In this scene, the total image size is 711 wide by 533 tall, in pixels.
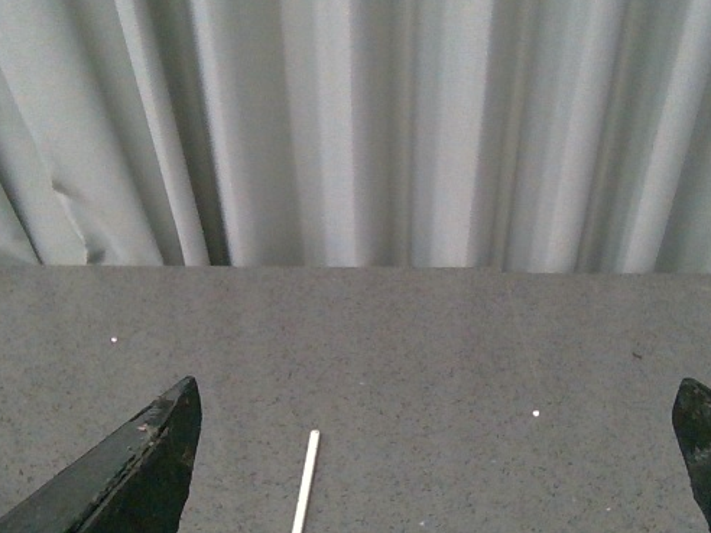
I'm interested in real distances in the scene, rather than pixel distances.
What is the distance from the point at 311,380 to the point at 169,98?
13.03 inches

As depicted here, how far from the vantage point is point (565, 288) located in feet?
2.11

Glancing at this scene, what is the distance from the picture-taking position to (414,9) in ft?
1.92

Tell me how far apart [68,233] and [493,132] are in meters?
0.51

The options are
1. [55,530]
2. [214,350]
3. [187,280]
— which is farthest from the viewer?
[187,280]

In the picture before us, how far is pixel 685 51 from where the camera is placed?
1.800ft

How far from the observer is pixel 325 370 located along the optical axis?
0.54 m

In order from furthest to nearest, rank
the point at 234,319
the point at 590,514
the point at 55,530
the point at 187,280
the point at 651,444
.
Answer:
the point at 187,280 → the point at 234,319 → the point at 651,444 → the point at 590,514 → the point at 55,530

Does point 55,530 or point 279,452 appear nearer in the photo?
point 55,530

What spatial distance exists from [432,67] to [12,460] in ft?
1.73

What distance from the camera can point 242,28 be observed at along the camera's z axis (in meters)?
0.58

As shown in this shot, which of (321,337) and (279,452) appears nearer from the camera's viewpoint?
(279,452)

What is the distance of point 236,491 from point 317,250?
1.203 ft

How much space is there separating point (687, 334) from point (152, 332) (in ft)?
1.77

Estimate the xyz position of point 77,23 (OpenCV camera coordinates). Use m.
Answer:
(-0.274, -0.240, 0.573)

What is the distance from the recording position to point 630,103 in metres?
0.61

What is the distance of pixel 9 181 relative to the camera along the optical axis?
2.213 feet

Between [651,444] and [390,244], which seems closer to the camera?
[651,444]

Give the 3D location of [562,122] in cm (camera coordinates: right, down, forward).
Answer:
(22.2, -15.5, 60.5)

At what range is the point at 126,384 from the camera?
20.73 inches

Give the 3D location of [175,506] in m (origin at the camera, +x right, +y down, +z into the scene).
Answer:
(-0.028, 0.037, 0.090)

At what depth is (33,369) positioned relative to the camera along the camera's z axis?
1.800 feet

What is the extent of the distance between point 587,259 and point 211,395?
0.48m
